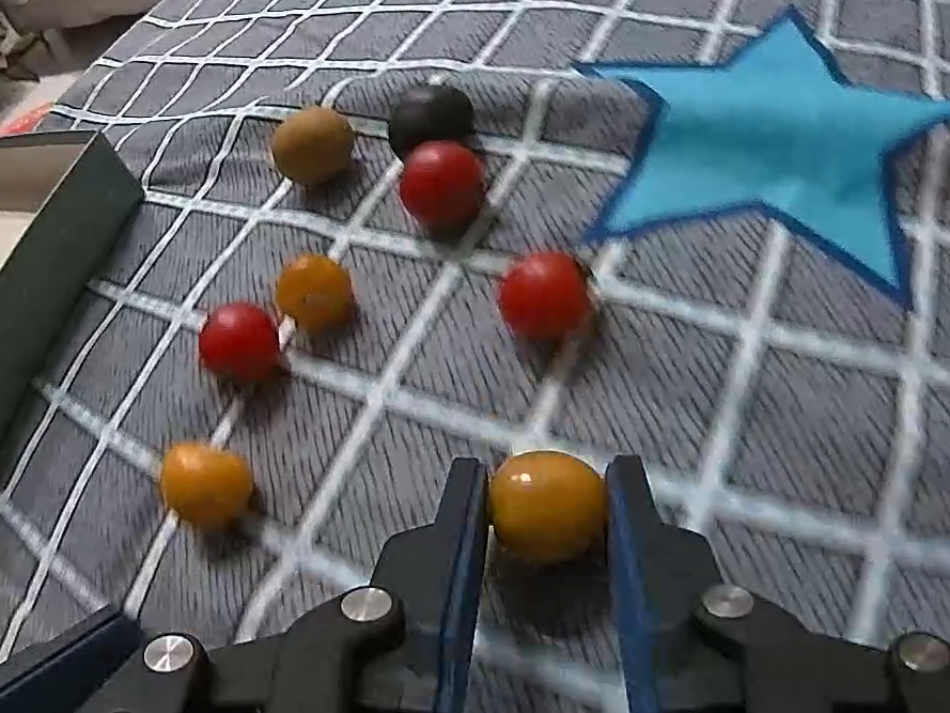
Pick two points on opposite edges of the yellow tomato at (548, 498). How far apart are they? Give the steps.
Real size ≈ 2.1 cm
Edge pixels: (548, 450), (548, 566)
Size in pixels = 566 - 450 = 116 px
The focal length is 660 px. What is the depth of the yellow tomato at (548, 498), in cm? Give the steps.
Distance from the camera = focal length × real size / size in pixels = 660 × 2.1 / 116 = 11.9 cm
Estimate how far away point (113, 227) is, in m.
0.215
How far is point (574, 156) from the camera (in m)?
0.188
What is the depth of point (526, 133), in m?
0.195
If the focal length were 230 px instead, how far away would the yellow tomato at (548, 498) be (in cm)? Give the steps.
Distance from the camera = focal length × real size / size in pixels = 230 × 2.1 / 116 = 4.2 cm
